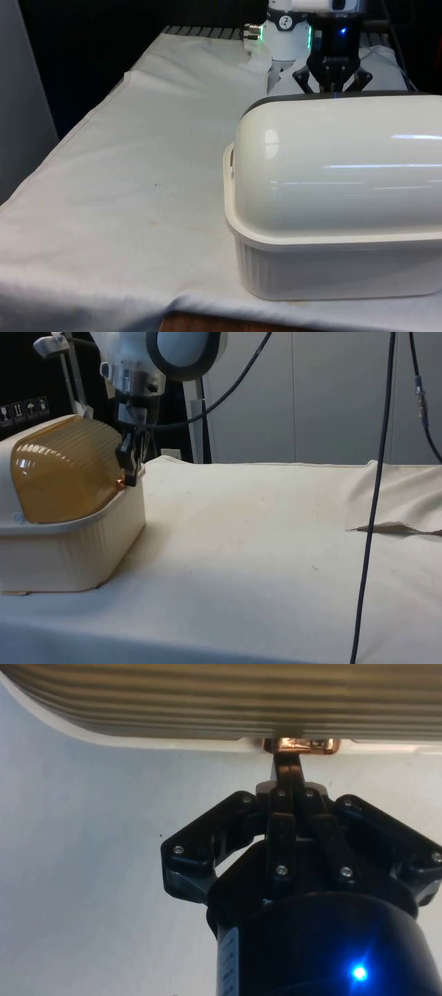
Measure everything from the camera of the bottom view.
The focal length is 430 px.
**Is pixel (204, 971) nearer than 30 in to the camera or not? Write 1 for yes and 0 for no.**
1

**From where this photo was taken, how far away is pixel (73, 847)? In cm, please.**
43.7 cm

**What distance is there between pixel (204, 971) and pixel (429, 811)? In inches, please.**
12.0 in

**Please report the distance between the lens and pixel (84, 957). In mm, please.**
494 mm

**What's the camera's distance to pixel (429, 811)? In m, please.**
0.430 m

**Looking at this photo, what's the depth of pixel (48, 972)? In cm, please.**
50.2 cm

